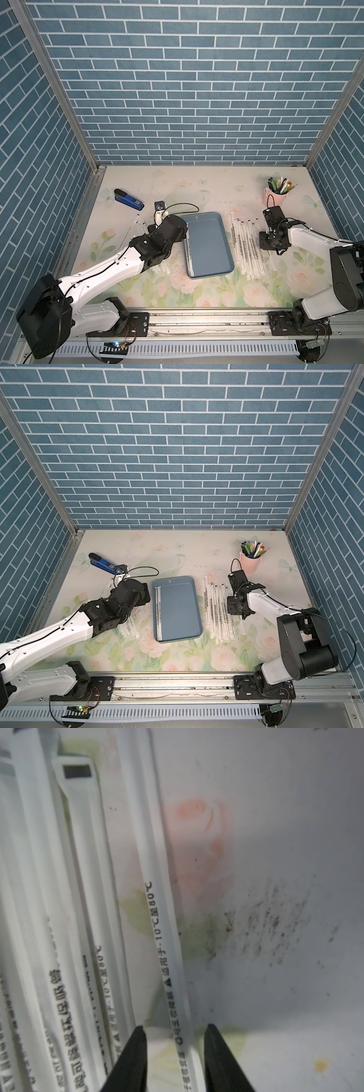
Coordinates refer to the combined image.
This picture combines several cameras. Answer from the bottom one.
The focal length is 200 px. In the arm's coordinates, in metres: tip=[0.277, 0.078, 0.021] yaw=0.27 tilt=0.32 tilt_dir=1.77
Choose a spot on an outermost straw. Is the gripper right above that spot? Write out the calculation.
Outermost straw: at (168, 974)
Going straight down, the gripper lands at: (169, 1019)
Gap right in the image ≈ -0.001 m
Gap up in the image ≈ 0.022 m
Image right, in the arm's axes = (cos(yaw), sin(yaw)) = (cos(0.27), sin(0.27)) = (0.964, 0.267)
Image up, in the arm's axes = (-sin(yaw), cos(yaw)) = (-0.267, 0.964)
Move = gap right × image right + gap up × image up = -0.001 × (0.964, 0.267) + 0.022 × (-0.267, 0.964) = (-0.007, 0.021) m
Target = tip + move = (0.277, 0.078) + (-0.007, 0.021) = (0.270, 0.099) m
Distance to move = √((-0.007)² + 0.021²) = 0.022 m
Lined up (within 0.02 m)? 0.022 ≥ 0.02, so no
